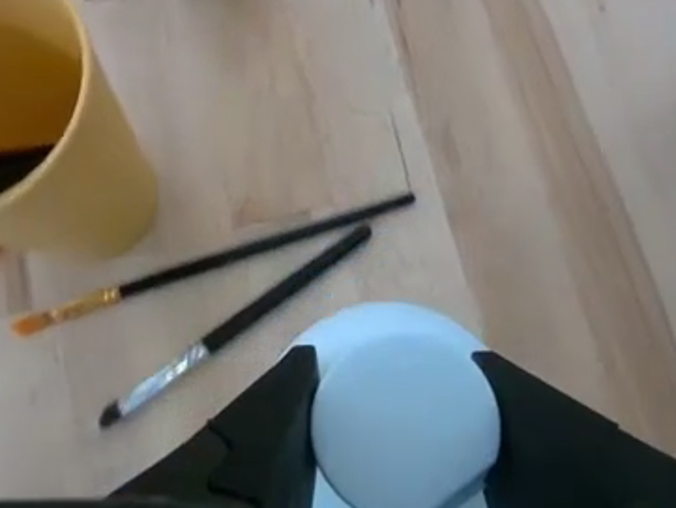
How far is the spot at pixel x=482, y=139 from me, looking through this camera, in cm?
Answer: Around 26.6cm.
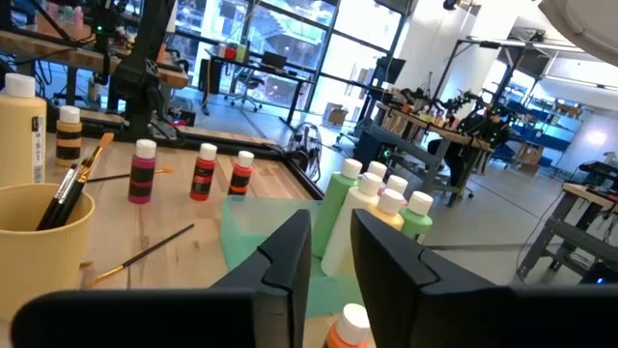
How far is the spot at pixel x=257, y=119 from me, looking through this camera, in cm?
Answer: Around 446.5cm.
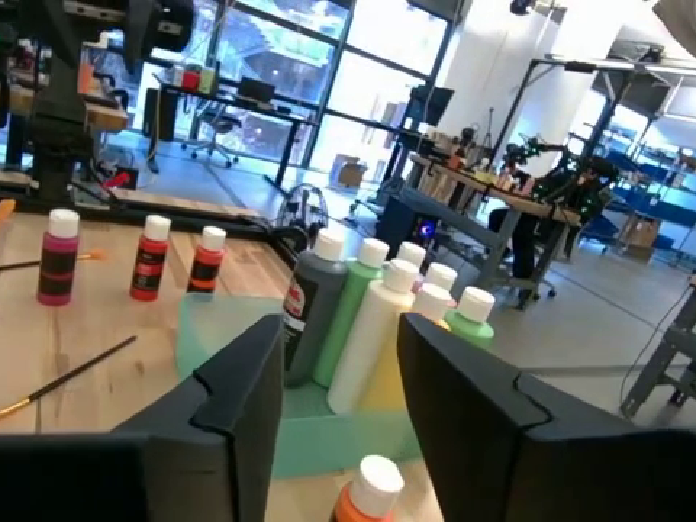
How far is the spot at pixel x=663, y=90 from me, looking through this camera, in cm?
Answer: Around 534.1cm.
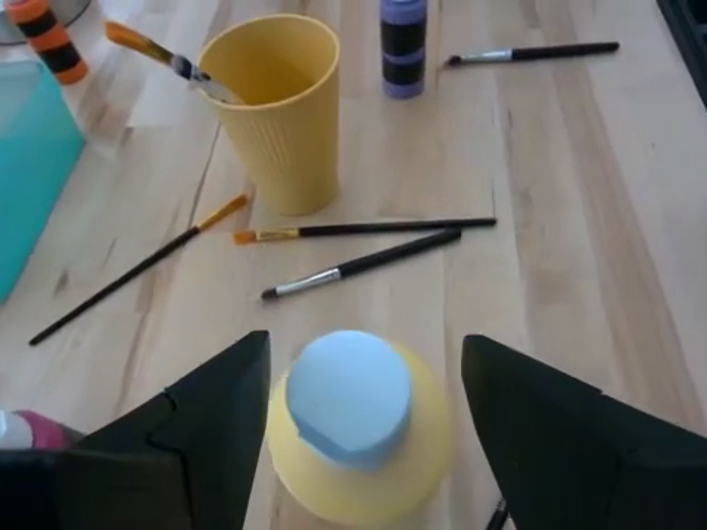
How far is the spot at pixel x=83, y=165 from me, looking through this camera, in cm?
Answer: Around 37.7cm.
